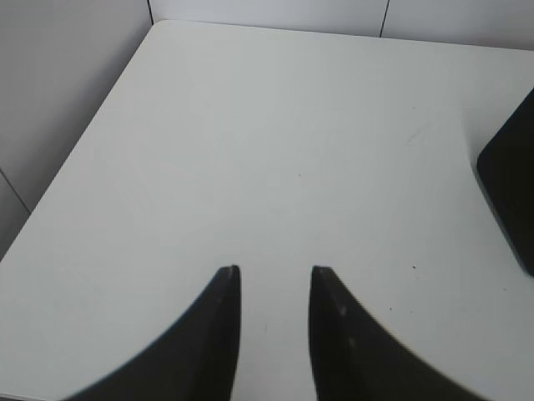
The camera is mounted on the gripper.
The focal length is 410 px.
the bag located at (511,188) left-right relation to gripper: right
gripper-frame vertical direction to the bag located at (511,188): down
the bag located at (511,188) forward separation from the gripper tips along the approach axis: 26.3 centimetres
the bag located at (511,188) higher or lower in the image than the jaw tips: higher
